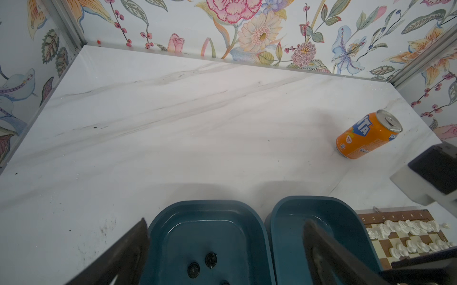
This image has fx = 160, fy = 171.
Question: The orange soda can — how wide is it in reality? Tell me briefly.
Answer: 6.6 cm

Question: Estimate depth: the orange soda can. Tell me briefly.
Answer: Maybe 32.7 cm.

